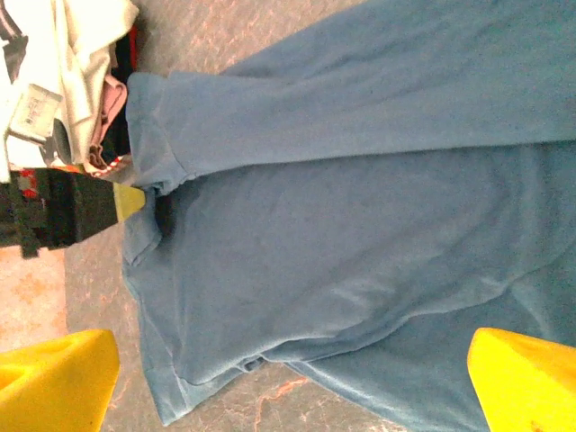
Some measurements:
Camera distance of the spot at [463, 288] (centimetres)?
Answer:
It's 19.6 centimeters away.
Is the spot at [387, 375] or the spot at [52, 161] the nearer one?
Answer:
Closer: the spot at [387, 375]
Which one is more in the foreground, the spot at [88, 374] or the spot at [148, 202]?
Answer:
Closer: the spot at [88, 374]
